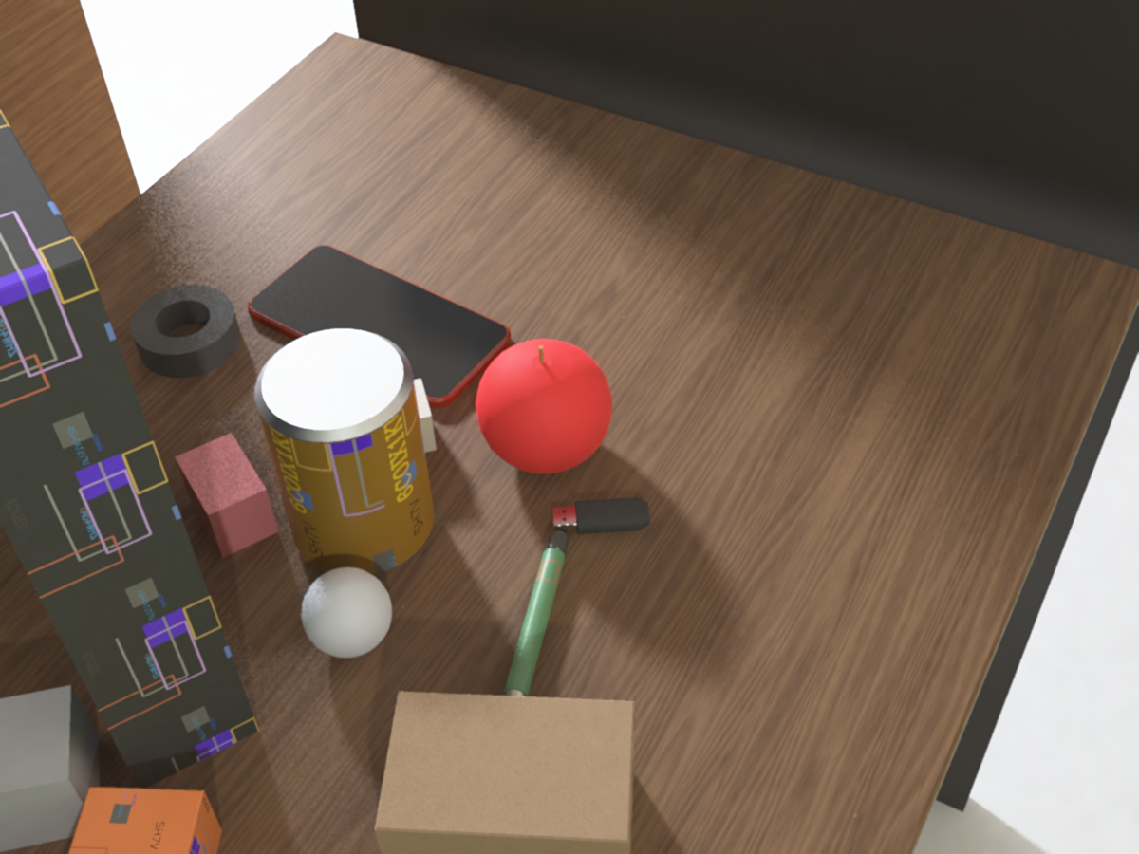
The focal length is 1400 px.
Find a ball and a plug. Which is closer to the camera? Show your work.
Ball: at (346, 612), depth ≈ 64.9 cm
Plug: at (603, 515), depth ≈ 72.0 cm
Depths: 64.9 < 72.0
Answer: ball
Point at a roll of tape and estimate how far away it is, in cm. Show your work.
Location: (190, 348)
Endpoints: (137, 347), (234, 315)
Span in pixels = sqrt((234 - 137)^2 + (347 - 315)^2) = 102 px
Actual span ≈ 5.8 cm
Depth = focal length * actual span / span in pixels = 1400 * 5.8 / 102 = 79.6 cm
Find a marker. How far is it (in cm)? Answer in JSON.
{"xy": [537, 616], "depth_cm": 67.8}
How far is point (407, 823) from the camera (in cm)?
55.2
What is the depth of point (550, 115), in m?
0.979
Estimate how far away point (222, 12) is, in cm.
250.9
